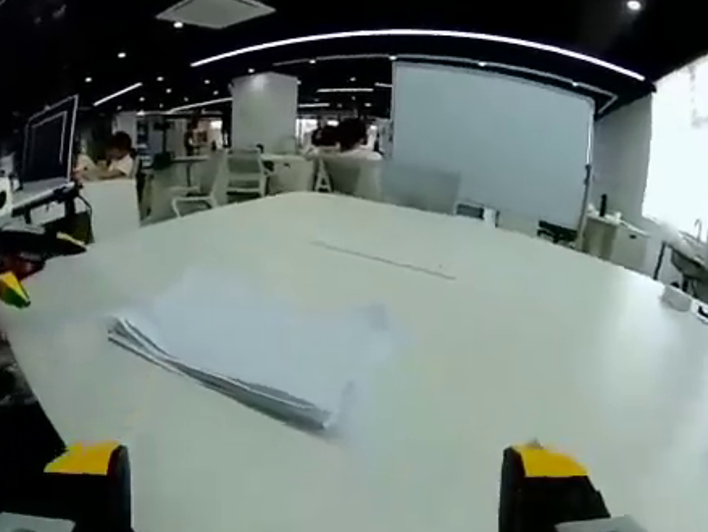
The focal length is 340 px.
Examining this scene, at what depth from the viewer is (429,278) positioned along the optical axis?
0.581m

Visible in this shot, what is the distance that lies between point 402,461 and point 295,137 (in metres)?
6.232

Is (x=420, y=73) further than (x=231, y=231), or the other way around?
(x=420, y=73)

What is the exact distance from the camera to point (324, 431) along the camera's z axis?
245 mm

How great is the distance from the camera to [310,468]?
0.684 feet

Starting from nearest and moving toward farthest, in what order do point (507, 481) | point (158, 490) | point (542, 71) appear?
point (507, 481) < point (158, 490) < point (542, 71)

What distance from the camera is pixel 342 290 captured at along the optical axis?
49.8 centimetres

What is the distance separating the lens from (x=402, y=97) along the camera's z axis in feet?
4.343

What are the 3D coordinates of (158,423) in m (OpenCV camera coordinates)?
(-0.156, 0.126, 0.220)

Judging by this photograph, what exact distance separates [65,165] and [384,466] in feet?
3.127

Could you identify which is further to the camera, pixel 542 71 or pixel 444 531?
pixel 542 71

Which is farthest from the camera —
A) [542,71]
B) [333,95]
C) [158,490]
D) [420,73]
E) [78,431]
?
[333,95]

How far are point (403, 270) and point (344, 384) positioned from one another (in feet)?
1.109

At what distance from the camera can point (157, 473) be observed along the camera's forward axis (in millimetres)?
176

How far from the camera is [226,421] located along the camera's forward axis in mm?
238

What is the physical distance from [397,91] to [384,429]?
1395 millimetres

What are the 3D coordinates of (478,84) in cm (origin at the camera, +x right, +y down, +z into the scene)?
(53.3, -76.4, 121.1)

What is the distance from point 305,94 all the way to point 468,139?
518.9cm

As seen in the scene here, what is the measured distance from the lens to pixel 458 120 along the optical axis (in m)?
1.290

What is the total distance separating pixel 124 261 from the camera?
535mm

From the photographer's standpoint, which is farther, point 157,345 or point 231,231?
point 231,231

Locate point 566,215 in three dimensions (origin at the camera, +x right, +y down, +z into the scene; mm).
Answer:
(938, -243, 1272)

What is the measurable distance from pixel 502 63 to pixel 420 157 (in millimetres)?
4236
